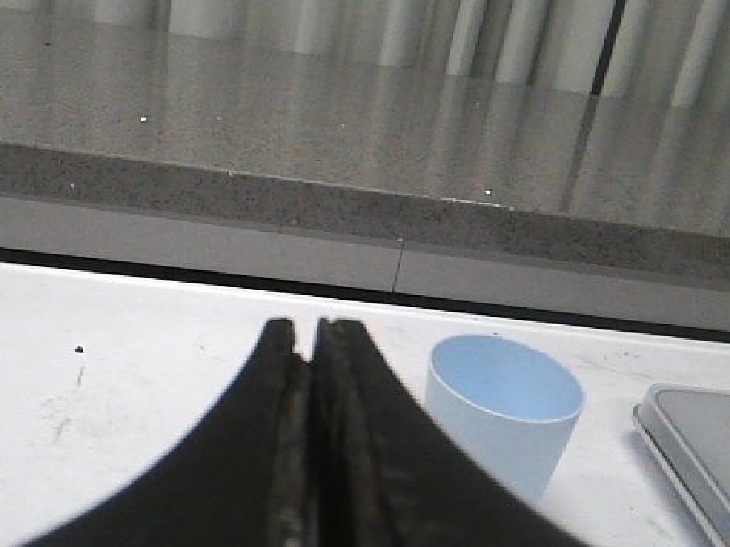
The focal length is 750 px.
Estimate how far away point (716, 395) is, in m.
0.472
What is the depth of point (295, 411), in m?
0.096
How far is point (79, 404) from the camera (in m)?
0.433
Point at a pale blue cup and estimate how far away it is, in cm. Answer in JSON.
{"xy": [500, 397], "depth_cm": 41.0}
